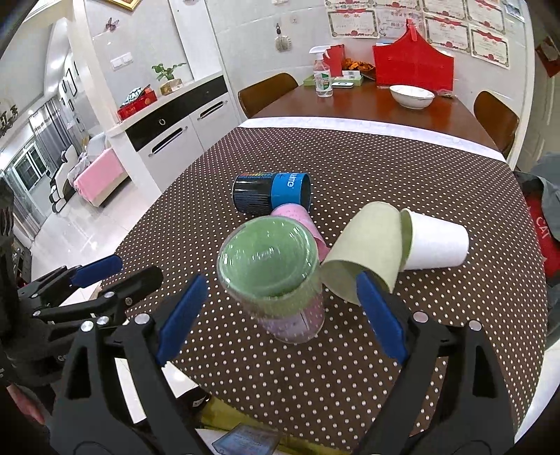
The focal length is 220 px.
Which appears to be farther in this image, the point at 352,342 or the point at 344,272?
the point at 344,272

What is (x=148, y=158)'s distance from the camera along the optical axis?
1029 millimetres

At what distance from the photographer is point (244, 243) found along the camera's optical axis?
0.144 meters

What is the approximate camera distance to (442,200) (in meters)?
0.290

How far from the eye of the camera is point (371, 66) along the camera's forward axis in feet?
2.861

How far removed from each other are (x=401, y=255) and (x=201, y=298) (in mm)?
198

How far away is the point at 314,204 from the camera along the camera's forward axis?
1.134 feet

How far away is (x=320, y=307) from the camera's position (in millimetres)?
177

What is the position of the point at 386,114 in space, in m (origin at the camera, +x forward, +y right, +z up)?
(0.548, 0.318, 0.309)

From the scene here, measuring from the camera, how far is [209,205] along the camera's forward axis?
40.3 cm

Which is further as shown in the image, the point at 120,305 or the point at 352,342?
the point at 352,342

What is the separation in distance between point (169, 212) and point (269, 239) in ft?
1.179

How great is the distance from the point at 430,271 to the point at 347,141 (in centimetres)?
34.6

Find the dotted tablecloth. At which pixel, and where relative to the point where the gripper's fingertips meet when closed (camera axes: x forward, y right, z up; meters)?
[350,368], offset (0.044, 0.069, -0.118)

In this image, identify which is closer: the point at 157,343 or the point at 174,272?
the point at 157,343

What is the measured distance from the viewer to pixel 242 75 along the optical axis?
1.321m

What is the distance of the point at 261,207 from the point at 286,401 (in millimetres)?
254

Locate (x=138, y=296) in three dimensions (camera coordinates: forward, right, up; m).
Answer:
(0.109, -0.091, -0.051)
